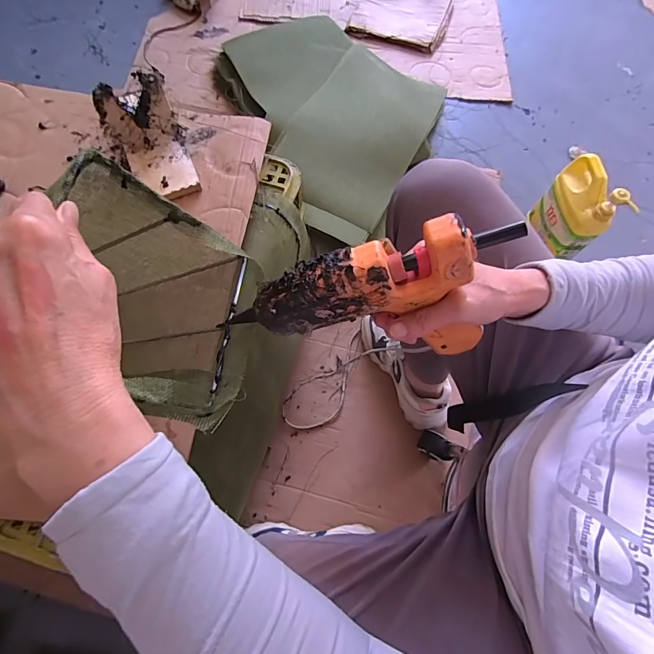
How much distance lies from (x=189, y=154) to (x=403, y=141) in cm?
57.4

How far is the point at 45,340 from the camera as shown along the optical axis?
0.17m

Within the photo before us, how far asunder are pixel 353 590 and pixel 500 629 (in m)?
0.14

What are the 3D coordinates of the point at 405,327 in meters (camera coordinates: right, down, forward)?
(0.058, 0.000, 0.287)

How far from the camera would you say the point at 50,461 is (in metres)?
0.17

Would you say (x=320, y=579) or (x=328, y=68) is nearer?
(x=320, y=579)

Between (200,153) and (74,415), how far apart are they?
48.1 centimetres

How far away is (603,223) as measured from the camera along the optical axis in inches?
27.24

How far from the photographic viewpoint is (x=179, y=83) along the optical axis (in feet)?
3.49

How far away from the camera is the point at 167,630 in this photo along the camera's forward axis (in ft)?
0.57

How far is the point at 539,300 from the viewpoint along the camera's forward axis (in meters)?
0.30

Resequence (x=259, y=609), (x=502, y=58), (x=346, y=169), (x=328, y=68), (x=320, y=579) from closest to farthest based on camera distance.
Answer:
(x=259, y=609) < (x=320, y=579) < (x=346, y=169) < (x=328, y=68) < (x=502, y=58)

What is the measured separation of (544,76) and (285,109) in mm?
773

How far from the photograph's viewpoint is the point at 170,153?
0.53 m

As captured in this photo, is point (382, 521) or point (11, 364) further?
point (382, 521)

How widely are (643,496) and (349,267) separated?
21.5 cm

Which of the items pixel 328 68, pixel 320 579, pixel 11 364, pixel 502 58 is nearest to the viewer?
pixel 11 364

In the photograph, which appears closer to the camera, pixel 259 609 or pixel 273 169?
pixel 259 609

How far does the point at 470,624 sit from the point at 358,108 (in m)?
0.96

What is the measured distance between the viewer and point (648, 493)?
0.727 feet

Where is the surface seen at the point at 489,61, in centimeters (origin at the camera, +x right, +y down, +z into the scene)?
(47.5, -77.8, 109.9)

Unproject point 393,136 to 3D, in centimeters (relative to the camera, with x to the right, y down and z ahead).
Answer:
(16.1, -46.2, 91.5)

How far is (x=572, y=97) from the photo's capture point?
1.05 m
